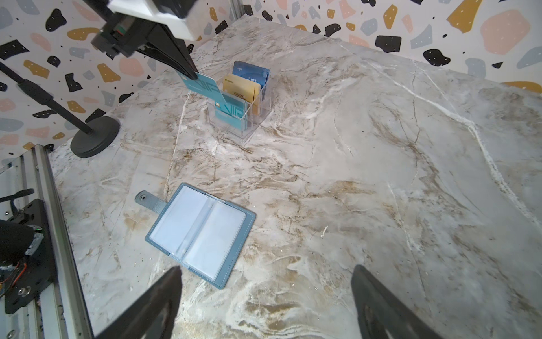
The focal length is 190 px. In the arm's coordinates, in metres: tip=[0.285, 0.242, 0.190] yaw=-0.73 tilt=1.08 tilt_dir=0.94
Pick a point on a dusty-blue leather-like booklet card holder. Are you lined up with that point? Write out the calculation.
Dusty-blue leather-like booklet card holder: at (202, 235)
Spot straight below the gripper: (293, 297)
Gap right in the picture ~ -0.130 m
Gap up in the picture ~ 0.073 m
Picture right, in the arm's axes = (cos(yaw), sin(yaw)) = (cos(-0.73), sin(-0.73)) = (0.745, -0.667)
Picture up, in the arm's axes = (-sin(yaw), cos(yaw)) = (0.667, 0.745)
Move = gap right * picture right + gap up * picture up = -0.130 * (0.745, -0.667) + 0.073 * (0.667, 0.745) = (-0.048, 0.141) m
New position = tip + move = (0.285, 0.242) + (-0.048, 0.141) = (0.237, 0.383) m
Length of the move = sqrt((-0.048)**2 + 0.141**2) = 0.149 m
Lined up (within 0.02 m)? 0.149 >= 0.02, so no
